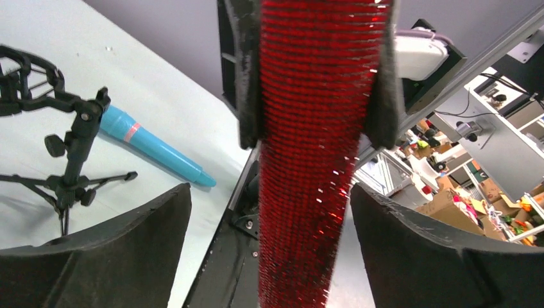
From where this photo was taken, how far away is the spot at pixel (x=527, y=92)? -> around 684 mm
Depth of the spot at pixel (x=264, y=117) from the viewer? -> around 90 mm
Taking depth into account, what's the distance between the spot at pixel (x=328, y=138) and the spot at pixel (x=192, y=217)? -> around 428 mm
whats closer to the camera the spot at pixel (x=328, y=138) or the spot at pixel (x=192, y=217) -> the spot at pixel (x=328, y=138)
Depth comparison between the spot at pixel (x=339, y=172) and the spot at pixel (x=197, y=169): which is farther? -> the spot at pixel (x=197, y=169)
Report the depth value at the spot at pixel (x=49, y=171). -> around 378 mm
